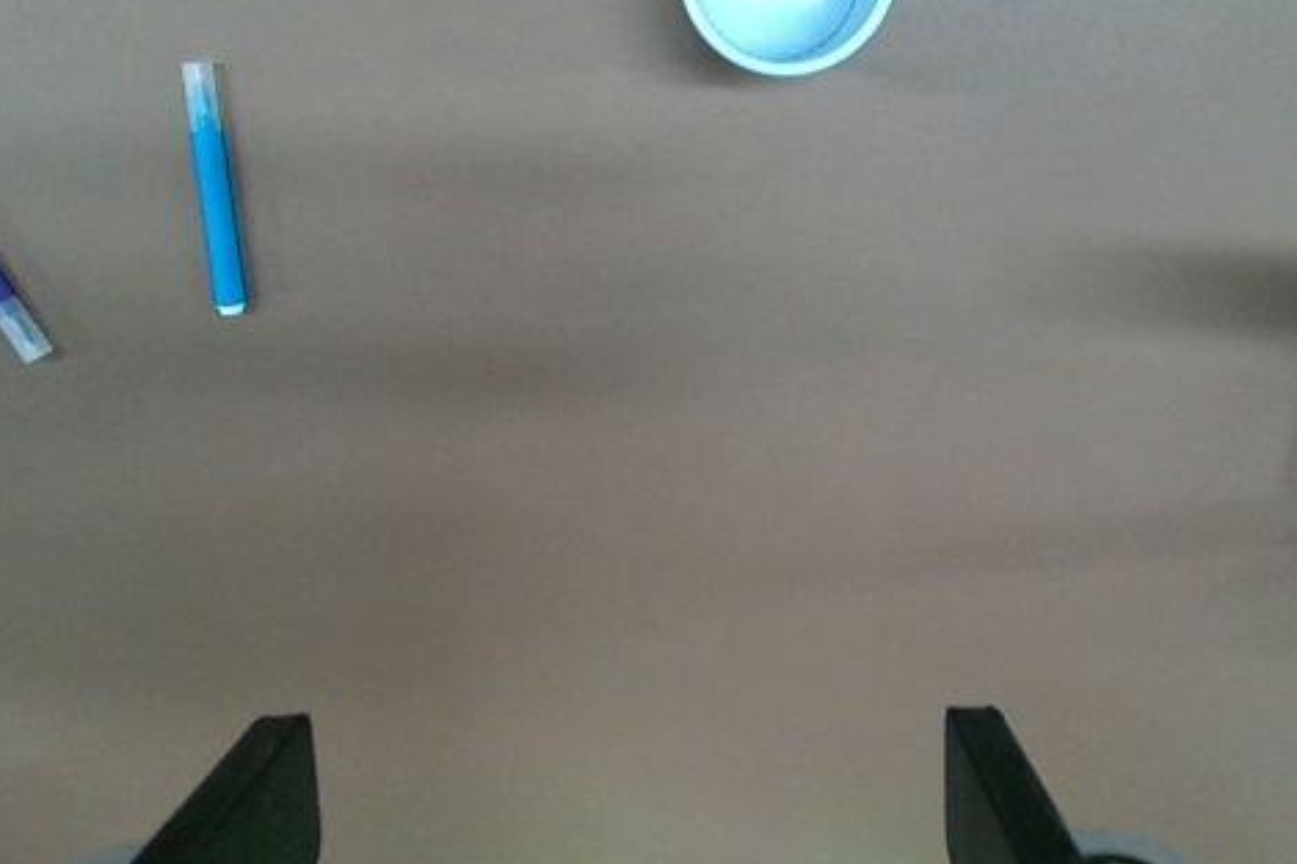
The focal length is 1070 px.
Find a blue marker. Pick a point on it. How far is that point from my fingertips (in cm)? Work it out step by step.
Where the fingertips would meet: at (631, 727), depth ~ 16.4 cm
Blue marker: at (194, 73), depth ~ 54.1 cm
Ahead = object depth - fingertip depth = 54.1 - 16.4 = 37.7 cm
Right of the fingertips ~ -24.8 cm
Down from the fingertips ~ -19.5 cm
Straight-line distance = sqrt(ahead**2 + right**2 + down**2) = sqrt(37.7**2 + (-24.8)**2 + (-19.5)**2) = 49.2 cm
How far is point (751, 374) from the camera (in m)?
0.585
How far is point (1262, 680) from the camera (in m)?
0.632
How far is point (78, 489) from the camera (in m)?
0.616
